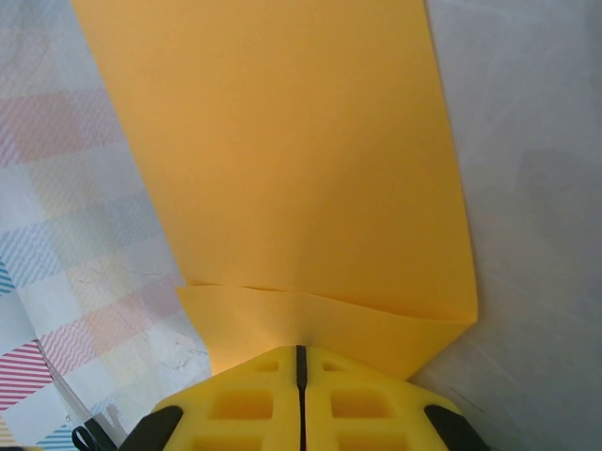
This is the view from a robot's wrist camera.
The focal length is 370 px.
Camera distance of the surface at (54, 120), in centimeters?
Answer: About 15.8 cm
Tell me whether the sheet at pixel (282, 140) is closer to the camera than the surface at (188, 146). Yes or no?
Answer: Yes
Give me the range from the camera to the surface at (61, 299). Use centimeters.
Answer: About 29.7 cm
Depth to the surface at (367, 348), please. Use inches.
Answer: About 3.1 in
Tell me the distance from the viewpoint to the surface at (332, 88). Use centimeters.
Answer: About 6.1 cm
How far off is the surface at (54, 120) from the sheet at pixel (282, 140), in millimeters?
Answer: About 135 mm
